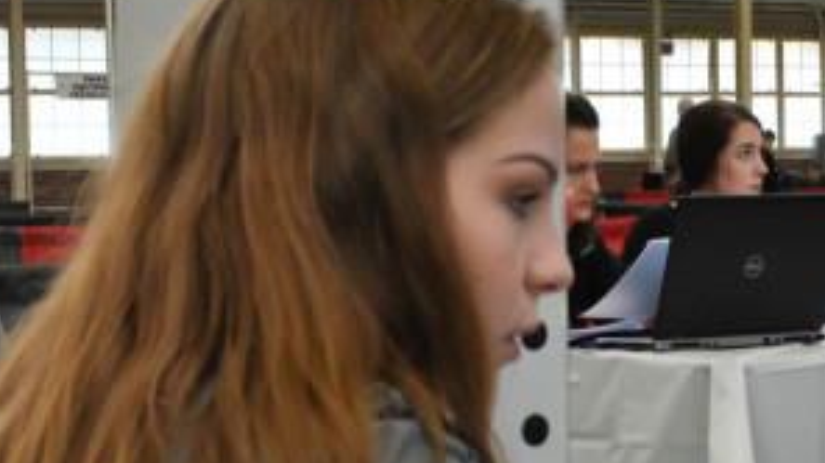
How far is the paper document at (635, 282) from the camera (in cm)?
437.5
